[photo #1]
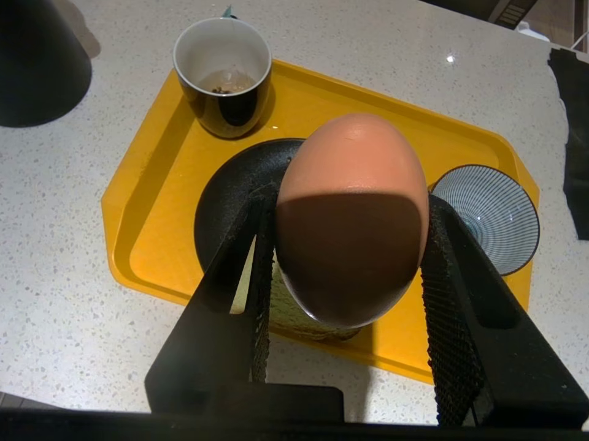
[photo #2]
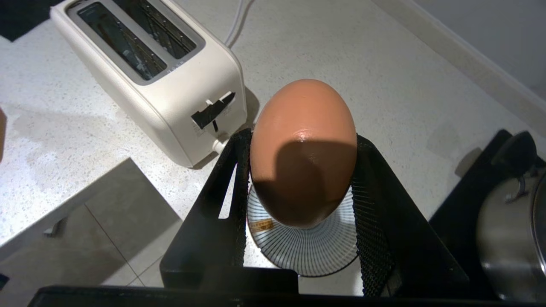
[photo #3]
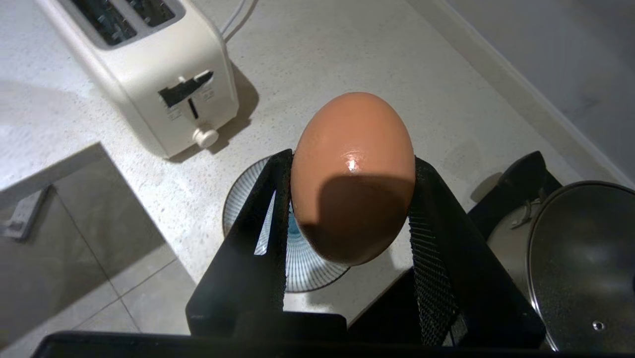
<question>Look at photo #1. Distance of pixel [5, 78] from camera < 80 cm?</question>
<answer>yes</answer>
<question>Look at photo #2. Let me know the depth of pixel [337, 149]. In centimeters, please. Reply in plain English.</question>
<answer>Depth: 10.4 cm.</answer>
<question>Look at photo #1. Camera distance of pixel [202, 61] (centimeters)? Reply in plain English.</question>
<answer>It's 39.0 cm away.</answer>
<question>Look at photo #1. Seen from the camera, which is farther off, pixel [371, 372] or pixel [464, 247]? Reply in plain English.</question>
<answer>Pixel [371, 372] is further away.</answer>
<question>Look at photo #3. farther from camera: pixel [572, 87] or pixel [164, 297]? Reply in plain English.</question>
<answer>That's pixel [164, 297].</answer>
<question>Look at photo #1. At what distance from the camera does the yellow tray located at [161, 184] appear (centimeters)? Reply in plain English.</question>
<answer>Approximately 41.1 cm.</answer>
